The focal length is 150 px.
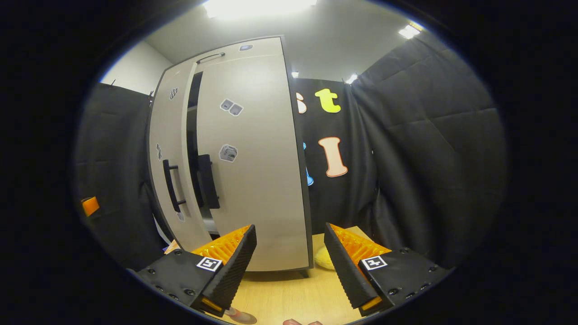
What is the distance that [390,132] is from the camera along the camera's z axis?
2.395 ft

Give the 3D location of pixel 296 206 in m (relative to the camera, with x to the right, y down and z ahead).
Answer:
(0.021, 0.119, 0.349)

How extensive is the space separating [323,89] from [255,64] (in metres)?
0.968

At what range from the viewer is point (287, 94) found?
318 mm

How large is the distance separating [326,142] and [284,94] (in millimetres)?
721

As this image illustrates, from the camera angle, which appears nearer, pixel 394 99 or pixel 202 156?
pixel 202 156

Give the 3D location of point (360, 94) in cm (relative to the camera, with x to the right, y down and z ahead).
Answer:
(60.6, -68.0, 96.1)

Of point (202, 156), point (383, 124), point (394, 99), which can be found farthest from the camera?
point (383, 124)

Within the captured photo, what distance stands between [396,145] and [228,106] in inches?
35.84

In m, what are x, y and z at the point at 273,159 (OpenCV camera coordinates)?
(-0.035, -0.017, 0.324)

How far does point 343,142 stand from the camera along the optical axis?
101.7 centimetres

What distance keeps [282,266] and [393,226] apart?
790 mm

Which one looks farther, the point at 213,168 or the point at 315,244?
the point at 315,244

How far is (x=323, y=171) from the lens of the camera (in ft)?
3.106

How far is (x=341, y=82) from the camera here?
1.108 metres

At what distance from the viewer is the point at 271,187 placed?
32.9cm

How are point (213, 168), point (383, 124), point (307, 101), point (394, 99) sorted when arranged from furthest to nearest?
point (307, 101) → point (383, 124) → point (394, 99) → point (213, 168)

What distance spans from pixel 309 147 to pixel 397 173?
2.030 ft

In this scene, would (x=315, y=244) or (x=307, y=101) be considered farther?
(x=307, y=101)

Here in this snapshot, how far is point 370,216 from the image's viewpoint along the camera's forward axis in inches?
35.52

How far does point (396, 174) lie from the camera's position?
722mm

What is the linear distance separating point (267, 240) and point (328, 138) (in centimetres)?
86.6

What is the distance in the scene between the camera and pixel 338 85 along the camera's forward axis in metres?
1.097
